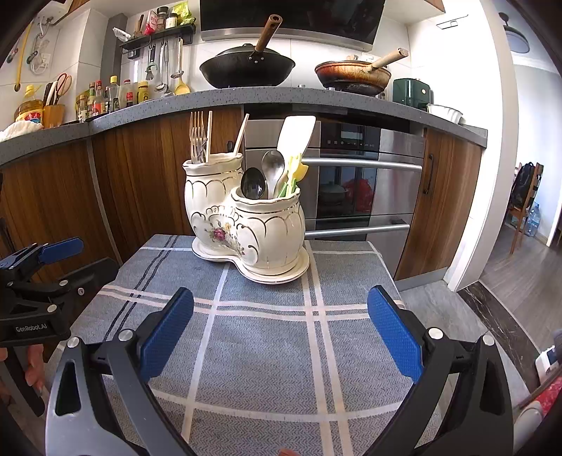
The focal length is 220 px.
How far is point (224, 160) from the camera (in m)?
0.246
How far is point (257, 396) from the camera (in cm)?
14.3
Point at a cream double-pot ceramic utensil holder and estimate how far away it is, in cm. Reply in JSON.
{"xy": [258, 235], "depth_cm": 22.7}
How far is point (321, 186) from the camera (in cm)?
59.7
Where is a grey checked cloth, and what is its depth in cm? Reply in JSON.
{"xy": [268, 368], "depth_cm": 17.0}
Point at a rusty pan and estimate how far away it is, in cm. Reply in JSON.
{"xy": [355, 76], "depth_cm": 60.2}
